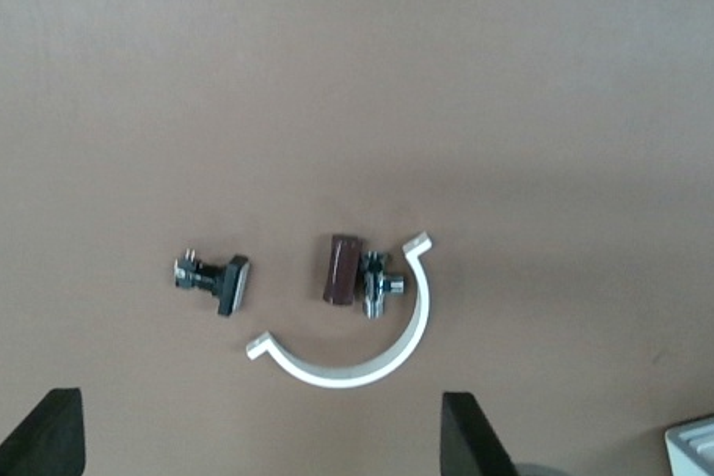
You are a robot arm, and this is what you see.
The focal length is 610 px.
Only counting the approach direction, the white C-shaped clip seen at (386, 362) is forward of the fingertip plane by 39.6 centimetres.
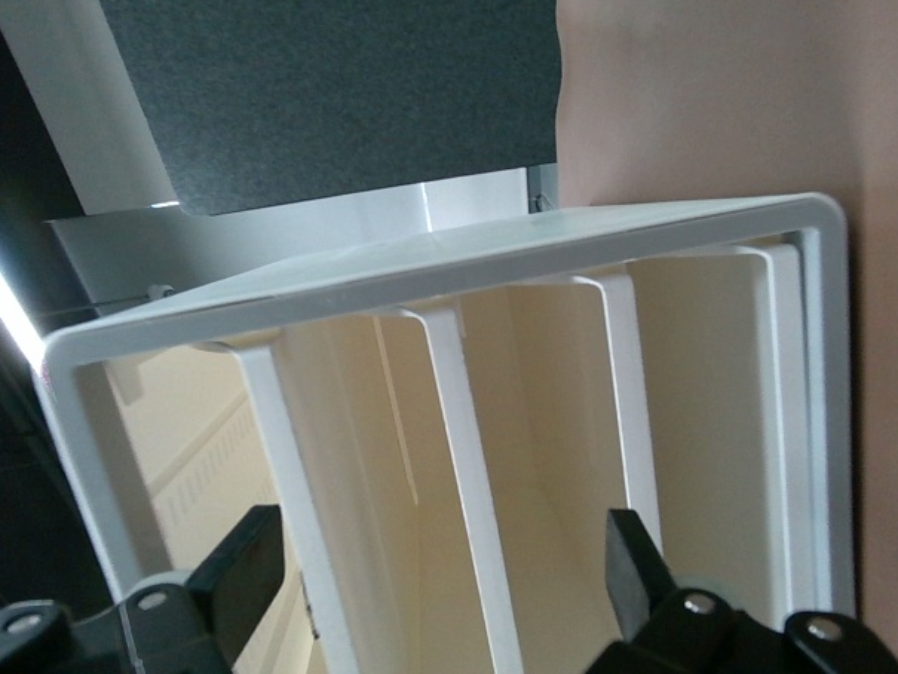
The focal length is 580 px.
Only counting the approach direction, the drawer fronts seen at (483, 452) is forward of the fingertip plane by 5.7 centimetres.
